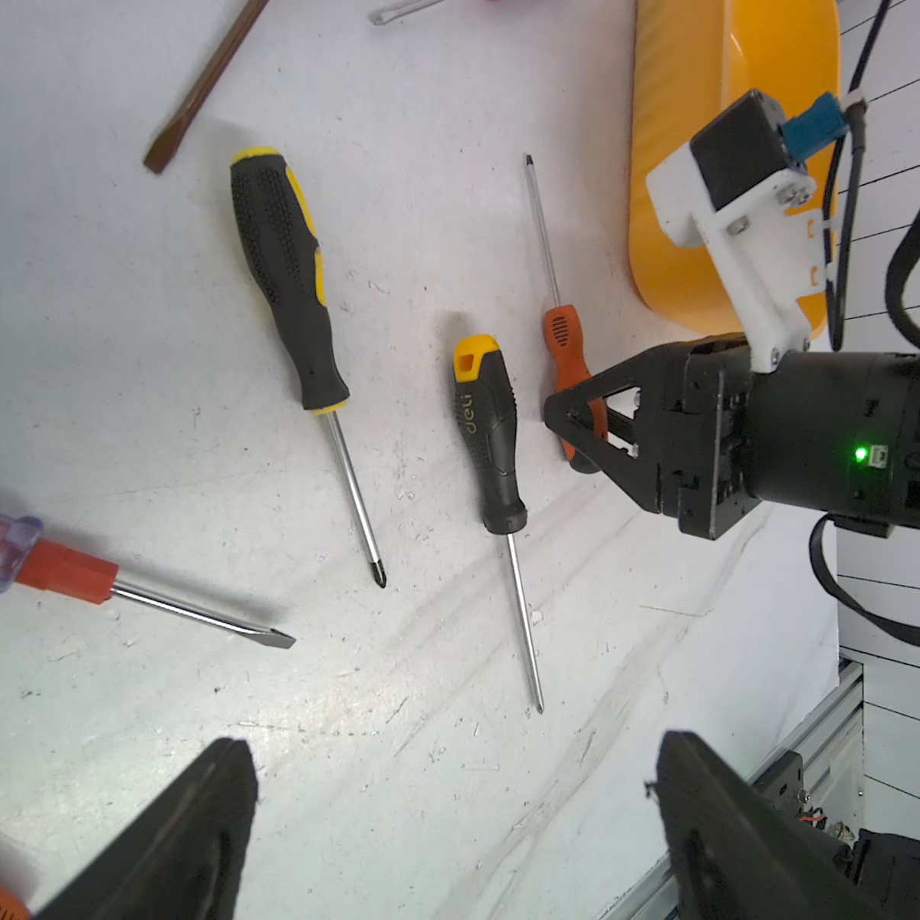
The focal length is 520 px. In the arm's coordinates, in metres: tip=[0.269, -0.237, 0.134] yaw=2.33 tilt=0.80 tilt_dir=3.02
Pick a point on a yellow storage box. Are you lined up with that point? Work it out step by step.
Yellow storage box: pixel (685, 93)
Spot straight below the gripper: (243, 617)
Offset right in the image: about 0.223 m
Offset up in the image: about 0.239 m
Image right, in the arm's axes = (cos(yaw), sin(yaw)) = (cos(2.33), sin(2.33)) = (-0.688, 0.725)
Image up, in the arm's axes = (-sin(yaw), cos(yaw)) = (-0.725, -0.688)
Move = offset right * image right + offset up * image up = 0.223 * (-0.688, 0.725) + 0.239 * (-0.725, -0.688) = (-0.327, -0.003) m
New position = tip + move = (0.269, -0.237) + (-0.327, -0.003) = (-0.058, -0.240) m
Distance to move = sqrt((-0.327)^2 + (-0.003)^2) = 0.327 m
Lined up (within 0.02 m)? 0.327 >= 0.02, so no
